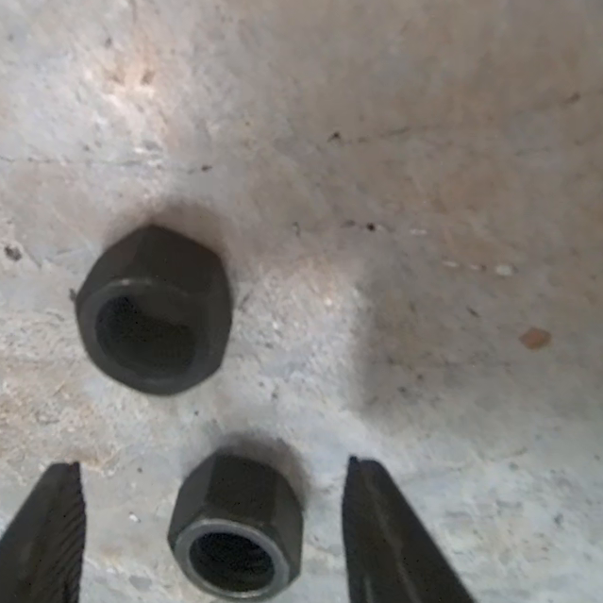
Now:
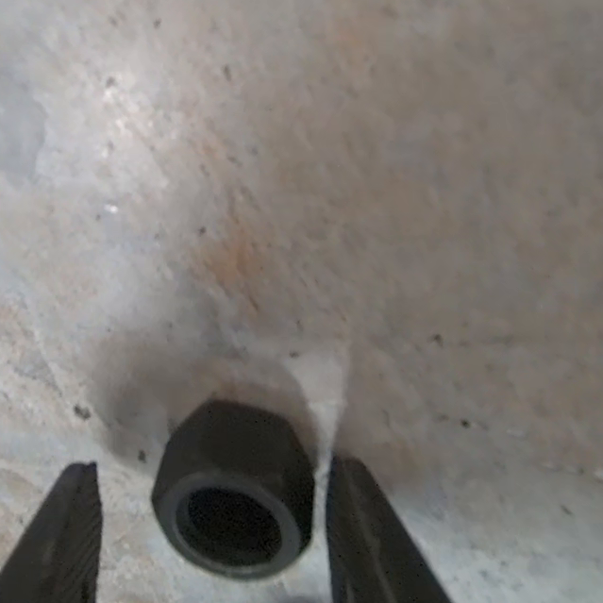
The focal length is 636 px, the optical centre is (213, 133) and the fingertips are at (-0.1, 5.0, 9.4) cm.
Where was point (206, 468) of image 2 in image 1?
[121, 278]
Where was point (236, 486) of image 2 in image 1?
[149, 299]
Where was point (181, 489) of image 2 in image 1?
[98, 300]
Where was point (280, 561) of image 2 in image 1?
[198, 370]
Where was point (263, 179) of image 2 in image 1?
out of view
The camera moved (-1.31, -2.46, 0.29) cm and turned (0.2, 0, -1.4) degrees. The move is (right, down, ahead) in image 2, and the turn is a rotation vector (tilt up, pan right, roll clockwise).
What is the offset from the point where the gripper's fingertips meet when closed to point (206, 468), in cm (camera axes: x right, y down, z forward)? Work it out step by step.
Same point in image 1: (121, 278)
Lens distortion: small
Corrected for the turn = (121, 278) rotated by (-0.2, 0, 1.4) degrees = (117, 278)
Shift in y = 278 - 468 = -190 px
Pixels from centre = 278 - 133 = 145 px
Depth = (focal length * move down - pixels from centre * move ahead) / shift = (636 * (-2.46) - 145 * 0.29) / (-190) = (-1564.56 - 42.05) / (-190) = -1606.61 / (-190) = 8.5 cm
Right of the camera ~ -0.1 cm
Down from the camera ~ 4.1 cm
Offset = (right, down, depth) - fingertips = (-0.1, 4.1, 8.5) - (-0.1, 5.0, 9.4) = (0.0, -0.9, -0.9) cm
Between the fingers? maybe
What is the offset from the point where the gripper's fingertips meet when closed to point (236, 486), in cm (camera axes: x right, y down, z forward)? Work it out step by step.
Same point in image 1: (149, 299)
Lens distortion: small
Corrected for the turn = (149, 299) rotated by (-0.2, 0, 1.4) degrees = (145, 300)
Shift in y = 300 - 486 = -186 px
Pixels from centre = 300 - 133 = 167 px
Depth = (focal length * move down - pixels from centre * move ahead) / shift = (636 * (-2.46) - 167 * 0.29) / (-186) = (-1564.56 - 48.43) / (-186) = -1612.99 / (-186) = 8.7 cm
Right of the camera ~ 0.3 cm
Down from the camera ~ 4.5 cm
Offset = (right, down, depth) - fingertips = (0.3, 4.5, 8.7) - (-0.1, 5.0, 9.4) = (0.4, -0.5, -0.7) cm
Between the fingers? yes
